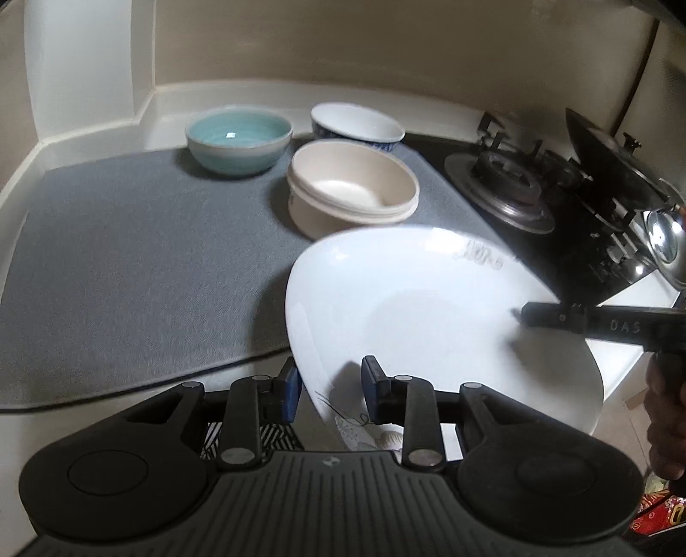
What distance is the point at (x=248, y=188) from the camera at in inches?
12.0 inches.
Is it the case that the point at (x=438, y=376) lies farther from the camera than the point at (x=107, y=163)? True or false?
False.
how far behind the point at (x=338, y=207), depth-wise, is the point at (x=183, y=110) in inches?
6.7 inches.
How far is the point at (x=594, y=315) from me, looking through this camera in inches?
6.7 inches.
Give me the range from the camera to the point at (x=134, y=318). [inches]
7.3 inches.
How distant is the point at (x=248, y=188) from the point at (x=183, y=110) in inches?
10.3 inches.
